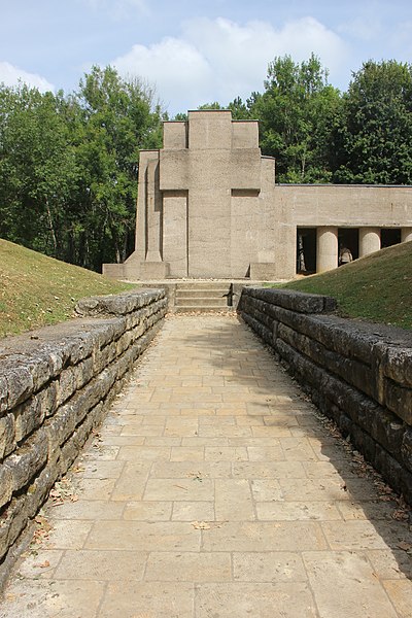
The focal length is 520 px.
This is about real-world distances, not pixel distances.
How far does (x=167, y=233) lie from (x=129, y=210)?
1567cm

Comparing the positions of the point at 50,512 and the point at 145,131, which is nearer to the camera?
the point at 50,512

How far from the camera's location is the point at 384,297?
729 cm

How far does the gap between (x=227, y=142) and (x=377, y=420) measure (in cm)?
2054

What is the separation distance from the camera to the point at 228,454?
4.50 meters

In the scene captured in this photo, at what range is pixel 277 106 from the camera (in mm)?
44406

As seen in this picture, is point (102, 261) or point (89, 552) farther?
point (102, 261)

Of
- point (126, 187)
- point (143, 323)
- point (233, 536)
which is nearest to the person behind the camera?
point (233, 536)

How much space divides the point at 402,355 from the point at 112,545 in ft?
7.09

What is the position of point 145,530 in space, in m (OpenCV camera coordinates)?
(-0.37, 1.34, 3.17)

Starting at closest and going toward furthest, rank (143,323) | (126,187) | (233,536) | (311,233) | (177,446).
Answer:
(233,536), (177,446), (143,323), (311,233), (126,187)

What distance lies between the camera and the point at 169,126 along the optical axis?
23.5m

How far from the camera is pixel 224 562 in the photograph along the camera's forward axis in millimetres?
2805

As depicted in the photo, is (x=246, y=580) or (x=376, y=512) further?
(x=376, y=512)

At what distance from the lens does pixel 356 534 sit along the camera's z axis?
122 inches

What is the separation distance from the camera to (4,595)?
8.26 ft

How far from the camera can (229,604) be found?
2.45 metres

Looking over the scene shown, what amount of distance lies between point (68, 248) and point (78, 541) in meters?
42.9

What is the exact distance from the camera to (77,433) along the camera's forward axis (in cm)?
435

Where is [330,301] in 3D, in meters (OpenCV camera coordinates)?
(1.74, -0.11, 7.36)

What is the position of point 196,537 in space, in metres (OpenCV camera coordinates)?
(-0.06, 1.35, 3.09)

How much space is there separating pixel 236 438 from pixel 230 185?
19.1 metres

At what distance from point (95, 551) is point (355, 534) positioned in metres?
1.52
